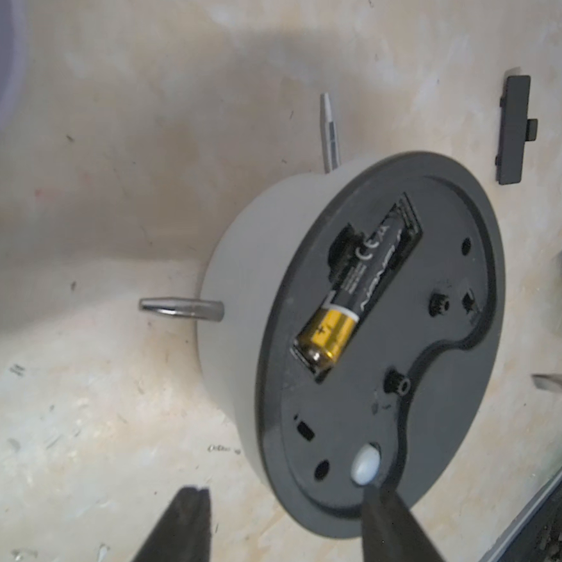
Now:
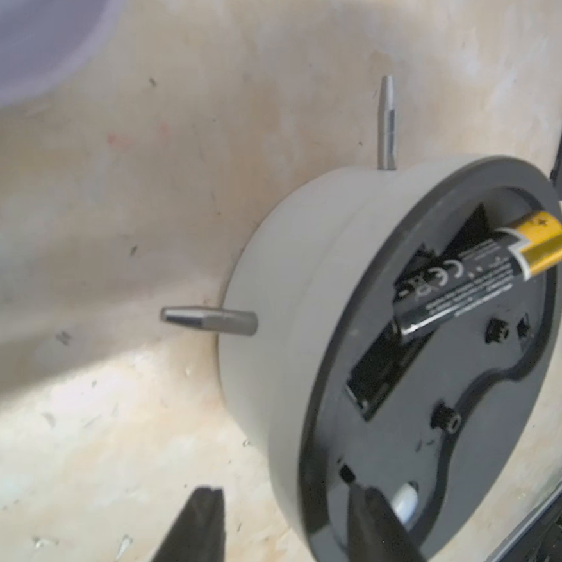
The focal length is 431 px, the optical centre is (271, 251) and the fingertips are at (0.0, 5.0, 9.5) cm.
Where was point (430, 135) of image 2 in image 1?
[355, 142]
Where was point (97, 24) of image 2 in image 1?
[0, 102]
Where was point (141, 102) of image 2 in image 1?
[62, 157]
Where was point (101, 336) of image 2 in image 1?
[53, 364]
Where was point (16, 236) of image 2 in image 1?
out of view
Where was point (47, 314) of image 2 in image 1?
out of view
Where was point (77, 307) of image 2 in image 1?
[26, 340]
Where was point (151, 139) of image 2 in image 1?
[75, 187]
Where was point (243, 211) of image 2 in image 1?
[173, 237]
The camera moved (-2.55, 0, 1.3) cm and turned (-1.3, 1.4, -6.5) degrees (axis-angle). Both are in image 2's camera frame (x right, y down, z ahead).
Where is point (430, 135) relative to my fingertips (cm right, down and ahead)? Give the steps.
In image 1: (355, 142)
Lens distortion: small
Corrected for the turn = (355, 142) rotated by (1.3, -1.4, 6.5) degrees = (357, 142)
Shift in x = 357 - 430 = -73 px
Pixels from centre = 357 - 271 = 86 px
Depth = (focal length · move right - pixels from centre · move ahead) / shift = (431 · (-2.55) - 86 · 1.3) / (-73) = (-1099.05 - 111.8) / (-73) = -1210.85 / (-73) = 16.6 cm
Right of the camera ≈ 6.1 cm
Down from the camera ≈ -4.2 cm
From the fingertips = (right, down, depth) - fingertips = (6.1, -4.2, 16.6) - (0.0, 5.0, 9.5) = (6.1, -9.2, 7.1) cm
If I closed now, would that point be between the fingertips? no
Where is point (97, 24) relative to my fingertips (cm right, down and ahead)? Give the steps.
In image 1: (0, 102)
Lens distortion: small
Corrected for the turn = (0, 102) rotated by (1.3, -1.4, 6.5) degrees = (2, 57)
Shift in x = 2 - 97 = -95 px
Pixels from centre = 2 - 271 = -269 px
Depth = (focal length · move right - pixels from centre · move ahead) / shift = (431 · (-2.55) - (-269) · 1.3) / (-95) = (-1099.05 - (-349.7)) / (-95) = -749.35 / (-95) = 7.9 cm
Right of the camera ≈ -3.2 cm
Down from the camera ≈ -3.9 cm
From the fingertips = (right, down, depth) - fingertips = (-3.2, -3.9, 7.9) - (0.0, 5.0, 9.5) = (-3.2, -8.9, -1.6) cm
If I closed now, would that point be between the fingertips? no
